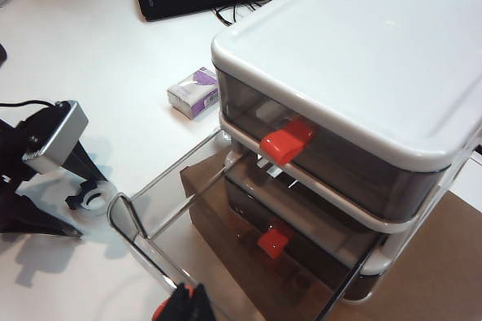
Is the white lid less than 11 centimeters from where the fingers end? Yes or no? no
